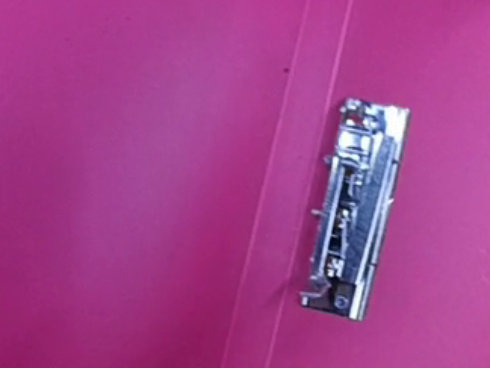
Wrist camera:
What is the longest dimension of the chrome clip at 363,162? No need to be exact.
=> 9 cm
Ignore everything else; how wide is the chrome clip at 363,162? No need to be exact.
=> 3 cm
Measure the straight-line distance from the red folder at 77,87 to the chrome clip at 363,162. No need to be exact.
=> 13 cm
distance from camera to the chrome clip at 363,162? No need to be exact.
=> 23 cm
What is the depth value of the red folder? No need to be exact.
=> 22 cm
